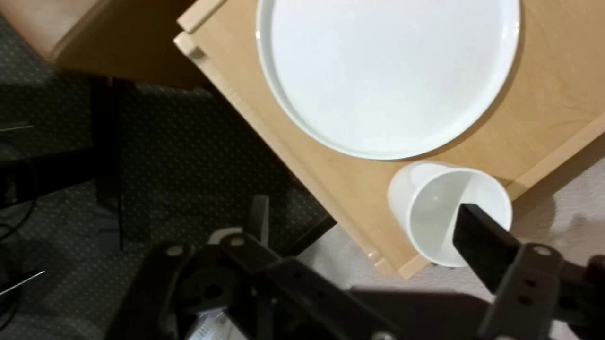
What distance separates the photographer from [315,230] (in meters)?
1.186

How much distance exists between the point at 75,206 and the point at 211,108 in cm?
57.6

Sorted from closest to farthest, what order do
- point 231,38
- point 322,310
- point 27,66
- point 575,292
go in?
point 322,310, point 575,292, point 231,38, point 27,66

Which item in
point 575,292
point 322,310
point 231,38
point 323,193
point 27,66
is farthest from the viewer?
point 27,66

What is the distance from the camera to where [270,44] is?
14.29 inches

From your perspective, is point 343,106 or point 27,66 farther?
point 27,66

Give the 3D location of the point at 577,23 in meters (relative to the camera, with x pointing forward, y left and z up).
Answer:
(0.371, -0.294, 0.158)

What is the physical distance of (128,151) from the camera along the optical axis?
115.3 centimetres

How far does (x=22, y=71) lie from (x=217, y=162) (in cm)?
67.1

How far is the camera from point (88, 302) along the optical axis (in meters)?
1.256

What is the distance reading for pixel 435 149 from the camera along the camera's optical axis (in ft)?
1.288

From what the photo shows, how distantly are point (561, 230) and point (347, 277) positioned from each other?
1.390 ft

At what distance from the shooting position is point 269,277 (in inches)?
3.53

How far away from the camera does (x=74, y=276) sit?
1232 mm

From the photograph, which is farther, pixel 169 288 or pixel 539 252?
pixel 539 252

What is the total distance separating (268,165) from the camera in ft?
3.830

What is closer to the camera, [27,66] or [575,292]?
[575,292]

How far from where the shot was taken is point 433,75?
36.9cm

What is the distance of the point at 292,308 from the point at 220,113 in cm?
111.0

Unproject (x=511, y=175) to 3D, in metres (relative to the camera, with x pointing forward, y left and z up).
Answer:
(0.399, -0.241, -0.004)

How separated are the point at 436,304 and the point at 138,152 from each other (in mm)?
1214

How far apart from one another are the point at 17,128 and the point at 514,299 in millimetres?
1438

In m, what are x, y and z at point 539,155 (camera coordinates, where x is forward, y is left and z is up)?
(0.396, -0.270, 0.019)
